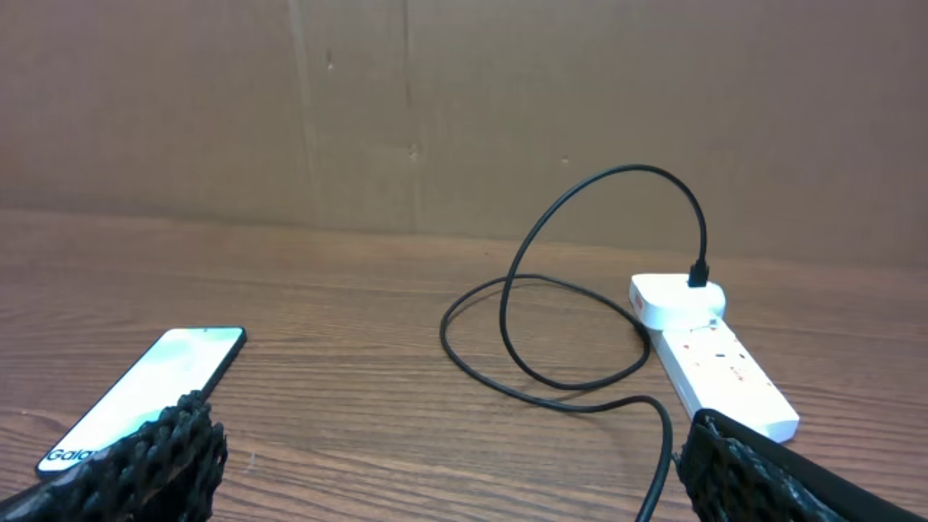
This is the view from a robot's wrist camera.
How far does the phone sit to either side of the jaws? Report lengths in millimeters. The lateral shift required before the jaws line up with the phone is 229 mm left.
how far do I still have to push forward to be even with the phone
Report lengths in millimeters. Only counting the approach direction, the phone is forward of the fingertip plane by 250 mm.
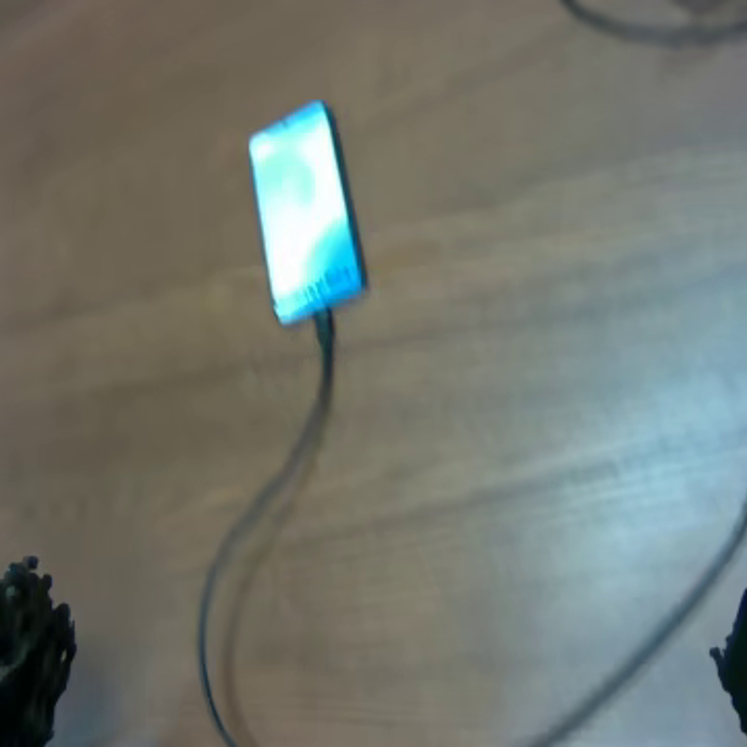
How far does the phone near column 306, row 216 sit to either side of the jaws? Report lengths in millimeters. The lateral shift required before the jaws line up with the phone near column 306, row 216 is 78 mm left.
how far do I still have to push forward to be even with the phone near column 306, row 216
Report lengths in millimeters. Only counting the approach direction, the phone near column 306, row 216 is forward of the fingertip plane by 418 mm.
